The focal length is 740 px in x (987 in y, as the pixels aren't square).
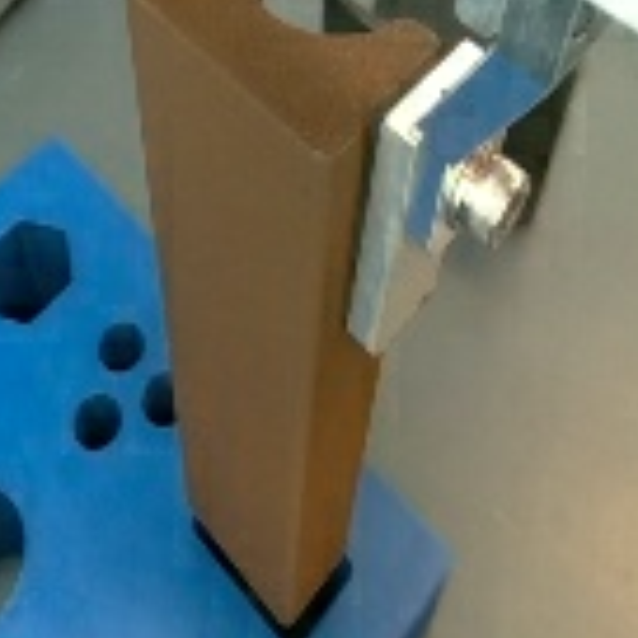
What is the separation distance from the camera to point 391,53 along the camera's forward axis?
117 millimetres

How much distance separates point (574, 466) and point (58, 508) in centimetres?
21.4

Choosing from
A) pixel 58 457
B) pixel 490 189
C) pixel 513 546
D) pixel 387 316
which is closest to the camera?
pixel 490 189

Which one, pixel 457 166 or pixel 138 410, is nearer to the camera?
pixel 457 166

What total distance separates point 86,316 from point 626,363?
0.242m

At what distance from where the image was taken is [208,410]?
0.597 ft

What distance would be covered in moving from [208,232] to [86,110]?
308 millimetres

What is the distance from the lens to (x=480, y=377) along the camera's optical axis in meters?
0.345

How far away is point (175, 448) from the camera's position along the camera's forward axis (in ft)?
0.871

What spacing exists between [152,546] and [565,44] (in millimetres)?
195

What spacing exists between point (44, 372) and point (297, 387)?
0.168m

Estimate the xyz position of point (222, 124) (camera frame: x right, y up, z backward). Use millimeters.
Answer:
(-16, 24, -120)

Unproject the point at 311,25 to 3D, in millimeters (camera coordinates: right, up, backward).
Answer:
(-5, 134, -454)

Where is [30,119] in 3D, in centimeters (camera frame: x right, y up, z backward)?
(-16.6, 8.7, -41.0)

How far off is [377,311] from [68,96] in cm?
34.5

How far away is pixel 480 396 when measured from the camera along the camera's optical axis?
1.117ft

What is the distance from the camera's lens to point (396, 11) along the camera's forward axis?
445mm

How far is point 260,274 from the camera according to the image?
0.439ft

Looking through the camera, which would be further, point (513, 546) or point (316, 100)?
point (513, 546)

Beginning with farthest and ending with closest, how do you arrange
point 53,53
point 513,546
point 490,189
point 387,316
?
point 53,53 > point 513,546 > point 387,316 > point 490,189

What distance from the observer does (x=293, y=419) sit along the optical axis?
5.98 inches

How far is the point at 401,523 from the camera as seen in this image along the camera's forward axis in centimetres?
25.7

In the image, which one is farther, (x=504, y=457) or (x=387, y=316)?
(x=504, y=457)
